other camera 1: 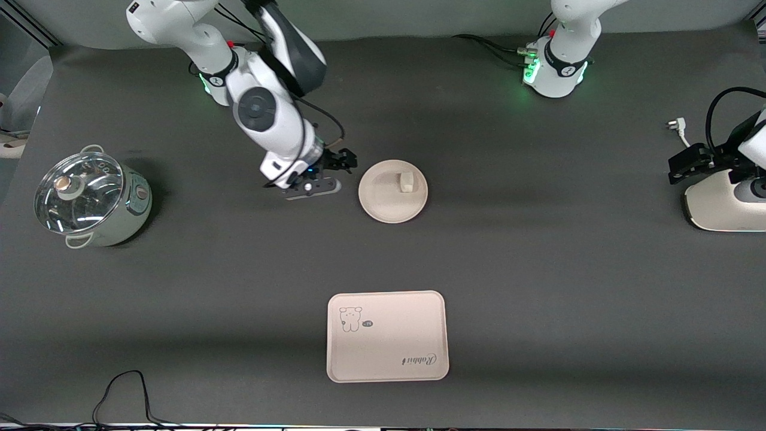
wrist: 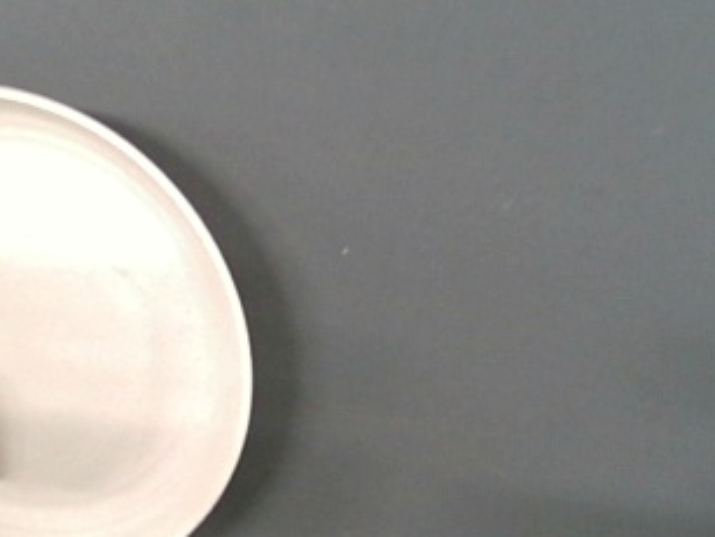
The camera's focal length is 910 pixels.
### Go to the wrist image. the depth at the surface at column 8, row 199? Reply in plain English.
The photo places the surface at column 8, row 199 at a depth of 33.6 cm.

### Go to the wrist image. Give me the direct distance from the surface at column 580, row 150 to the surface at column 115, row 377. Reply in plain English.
The estimated distance from the surface at column 115, row 377 to the surface at column 580, row 150 is 19.3 cm.

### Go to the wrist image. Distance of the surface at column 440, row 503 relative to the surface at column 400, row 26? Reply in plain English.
The direct distance between the surface at column 400, row 26 and the surface at column 440, row 503 works out to 18.0 cm.

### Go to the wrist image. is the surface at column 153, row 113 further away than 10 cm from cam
Yes

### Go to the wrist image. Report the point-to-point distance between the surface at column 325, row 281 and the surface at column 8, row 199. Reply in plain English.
The real-world distance between the surface at column 325, row 281 and the surface at column 8, row 199 is approximately 12.5 cm.

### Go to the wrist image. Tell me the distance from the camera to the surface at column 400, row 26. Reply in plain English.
The surface at column 400, row 26 is at a depth of 31.3 cm.

